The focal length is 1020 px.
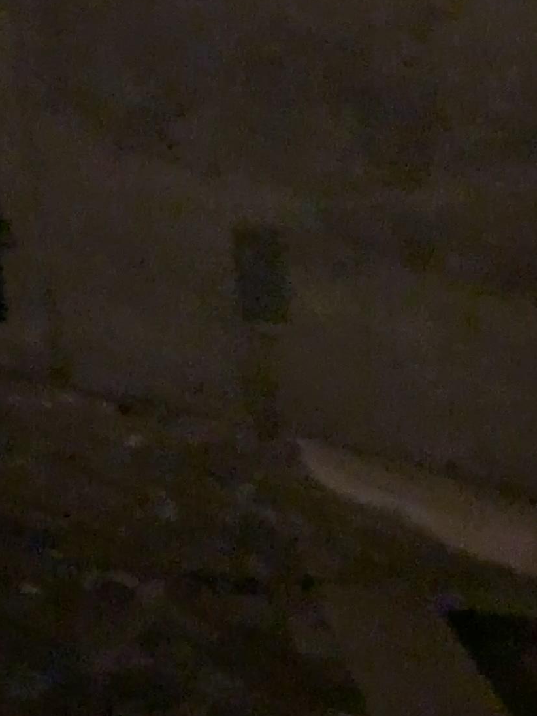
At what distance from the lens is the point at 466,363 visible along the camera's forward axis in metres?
3.07

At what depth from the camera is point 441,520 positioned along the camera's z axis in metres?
2.94

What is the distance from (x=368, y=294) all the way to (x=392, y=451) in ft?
1.65

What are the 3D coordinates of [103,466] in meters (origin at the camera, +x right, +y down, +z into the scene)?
(-0.47, 0.31, 2.93)

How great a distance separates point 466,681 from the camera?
2.22 metres

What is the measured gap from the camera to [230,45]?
2884 millimetres

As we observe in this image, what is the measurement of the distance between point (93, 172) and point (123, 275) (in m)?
0.33

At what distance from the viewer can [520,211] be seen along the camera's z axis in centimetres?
288

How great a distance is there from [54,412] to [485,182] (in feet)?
4.81

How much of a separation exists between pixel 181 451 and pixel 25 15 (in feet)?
4.55

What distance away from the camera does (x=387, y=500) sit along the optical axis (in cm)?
298

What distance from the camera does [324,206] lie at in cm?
299

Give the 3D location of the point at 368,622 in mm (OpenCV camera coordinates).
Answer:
(227, 600, 2396)

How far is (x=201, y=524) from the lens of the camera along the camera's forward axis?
2.73 metres

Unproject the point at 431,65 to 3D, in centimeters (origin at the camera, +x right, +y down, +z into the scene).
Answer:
(46, -82, 279)

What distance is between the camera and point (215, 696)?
6.74 feet
